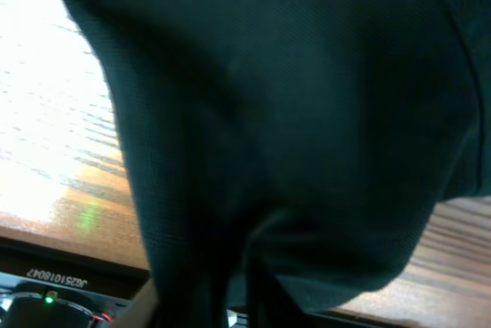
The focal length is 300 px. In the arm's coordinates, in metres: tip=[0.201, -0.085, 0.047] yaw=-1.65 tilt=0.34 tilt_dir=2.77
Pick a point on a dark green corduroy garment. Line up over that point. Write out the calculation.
Dark green corduroy garment: at (310, 109)
Where the gripper would land: (226, 165)
Gap right in the image ~ 0.031 m
Gap up in the image ~ 0.025 m
Image right, in the arm's axes = (cos(yaw), sin(yaw)) = (cos(-1.65), sin(-1.65)) = (-0.079, -0.997)
Image up, in the arm's axes = (-sin(yaw), cos(yaw)) = (0.997, -0.079)
Move = gap right * image right + gap up * image up = 0.031 * (-0.079, -0.997) + 0.025 * (0.997, -0.079) = (0.022, -0.033) m
Goal = tip + move = (0.201, -0.085) + (0.022, -0.033) = (0.223, -0.118) m
Distance to move = sqrt(0.022**2 + (-0.033)**2) = 0.040 m
Already lined up (within 0.02 m)? 0.040 >= 0.02, so no
